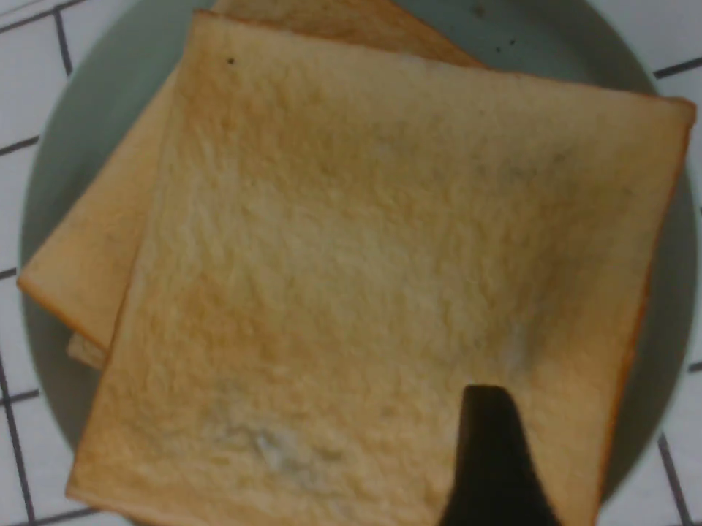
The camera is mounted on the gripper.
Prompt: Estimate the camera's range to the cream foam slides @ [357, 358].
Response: The camera can't see the cream foam slides from here.

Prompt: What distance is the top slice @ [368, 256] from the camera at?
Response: about 14.7cm

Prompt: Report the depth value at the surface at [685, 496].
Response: about 17.3cm

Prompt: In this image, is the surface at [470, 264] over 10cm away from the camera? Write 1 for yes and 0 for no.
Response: 1

